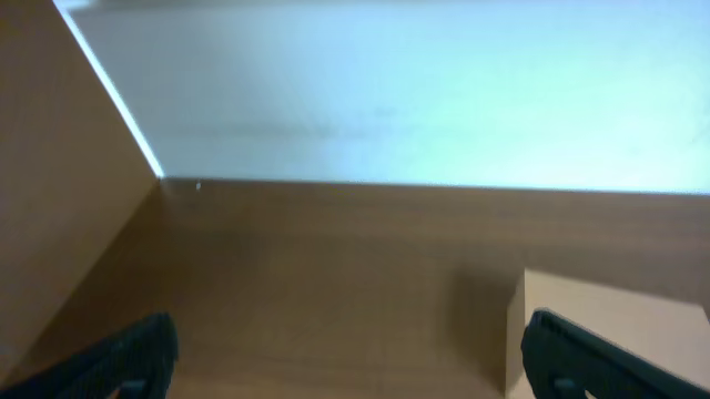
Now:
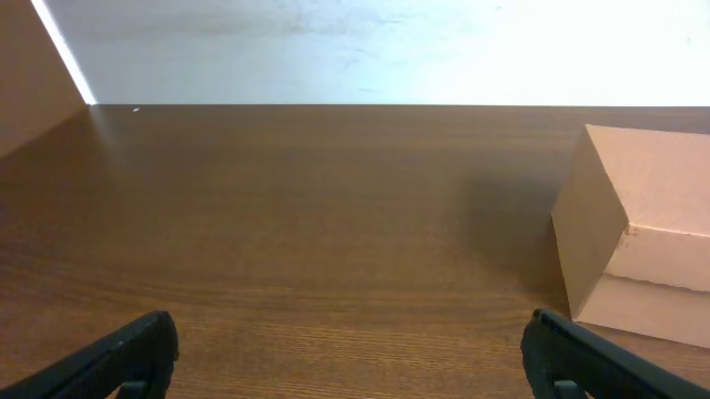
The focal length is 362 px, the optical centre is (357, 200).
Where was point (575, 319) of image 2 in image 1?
[505, 398]
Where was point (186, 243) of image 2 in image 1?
[263, 327]
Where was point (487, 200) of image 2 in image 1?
[465, 294]
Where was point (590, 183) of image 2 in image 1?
[520, 320]
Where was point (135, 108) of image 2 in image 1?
[198, 183]
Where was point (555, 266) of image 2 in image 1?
[501, 356]
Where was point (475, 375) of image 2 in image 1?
out of view
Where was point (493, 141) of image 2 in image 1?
[477, 231]
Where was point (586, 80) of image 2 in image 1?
[556, 174]
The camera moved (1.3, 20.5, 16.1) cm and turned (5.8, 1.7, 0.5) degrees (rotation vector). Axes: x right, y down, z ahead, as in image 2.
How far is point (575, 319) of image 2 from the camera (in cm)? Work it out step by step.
Match in image 1: (505, 398)
Lens distortion: small
Without the rotation = (505, 398) rotated by (-5.8, -1.7, -0.5) degrees = (503, 444)
Parallax in y = 444 − 319 = 125 px
Pixels from centre = 444 − 200 = 244 px
Depth = (focal length × move down − pixels from centre × move ahead) ÷ parallax = (362 × 20.5 − 244 × 16.1) ÷ 125 = (7421 − 3928.4) ÷ 125 = 3492.6 ÷ 125 = 27.9 cm
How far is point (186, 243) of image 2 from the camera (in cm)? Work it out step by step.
Match in image 1: (263, 327)
Lens distortion: small
Without the rotation = (263, 327) rotated by (-5.8, -1.7, -0.5) degrees = (248, 372)
Parallax in y = 372 − 243 = 129 px
Pixels from centre = 372 − 200 = 172 px
Depth = (focal length × move down − pixels from centre × move ahead) ÷ parallax = (362 × 20.5 − 172 × 16.1) ÷ 129 = (7421 − 2769.2) ÷ 129 = 4651.8 ÷ 129 = 36.1 cm
